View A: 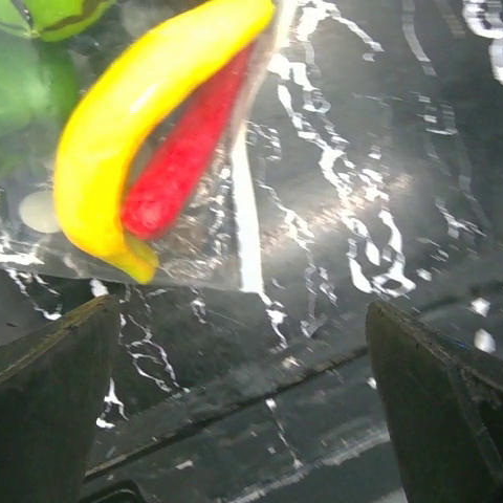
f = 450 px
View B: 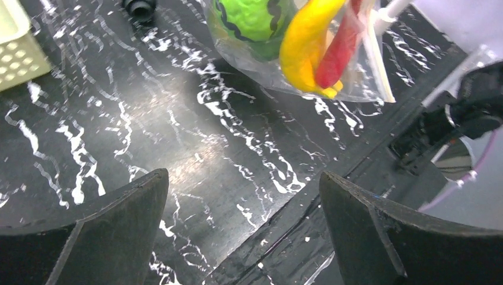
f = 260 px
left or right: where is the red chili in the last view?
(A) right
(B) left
(A) right

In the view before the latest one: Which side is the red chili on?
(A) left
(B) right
(A) left

